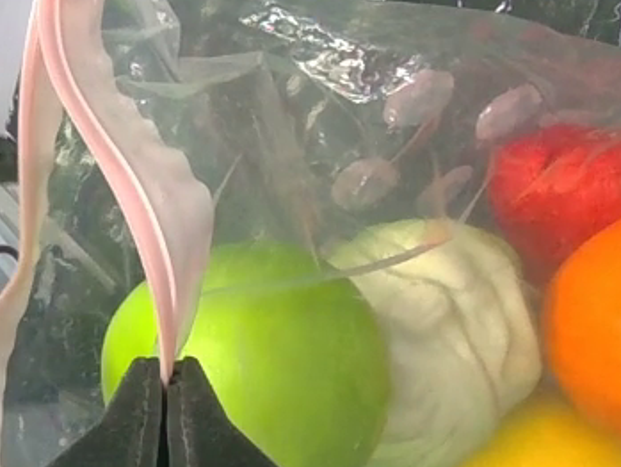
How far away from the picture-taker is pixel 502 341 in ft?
0.891

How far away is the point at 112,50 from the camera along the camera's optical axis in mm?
180

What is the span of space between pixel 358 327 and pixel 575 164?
4.66 inches

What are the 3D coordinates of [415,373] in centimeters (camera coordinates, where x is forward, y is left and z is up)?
(25.4, -3.2, -4.5)

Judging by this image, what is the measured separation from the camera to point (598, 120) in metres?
0.341

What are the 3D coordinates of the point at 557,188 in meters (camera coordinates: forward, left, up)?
(0.304, -0.089, 0.016)

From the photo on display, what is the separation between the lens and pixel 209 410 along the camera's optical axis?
4.25 inches

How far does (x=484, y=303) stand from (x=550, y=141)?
84 millimetres

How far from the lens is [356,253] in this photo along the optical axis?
0.262 metres

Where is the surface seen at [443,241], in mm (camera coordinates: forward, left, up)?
(282, -45, -3)

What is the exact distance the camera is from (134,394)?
0.372 feet

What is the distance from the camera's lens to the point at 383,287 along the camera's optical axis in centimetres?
26.0

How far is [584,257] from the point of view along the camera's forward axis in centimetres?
28.3

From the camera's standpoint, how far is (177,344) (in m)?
0.134
